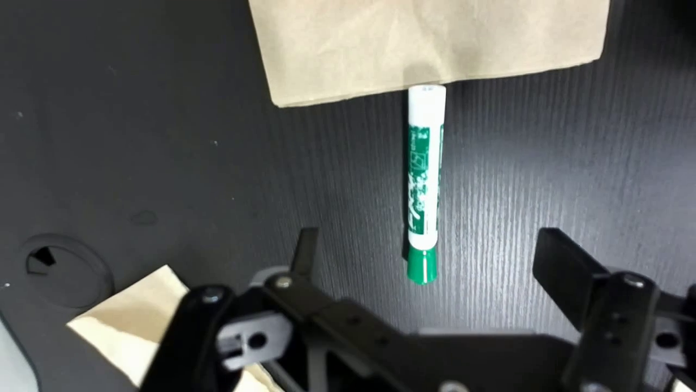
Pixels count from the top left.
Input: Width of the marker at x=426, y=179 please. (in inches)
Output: Probably around 0.7 in.
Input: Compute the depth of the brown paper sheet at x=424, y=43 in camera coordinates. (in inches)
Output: Around 7.6 in.
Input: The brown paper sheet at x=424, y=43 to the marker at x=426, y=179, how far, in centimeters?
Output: Best guess: 6.8 cm.
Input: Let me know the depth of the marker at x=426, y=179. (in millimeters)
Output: It's about 214 mm away.
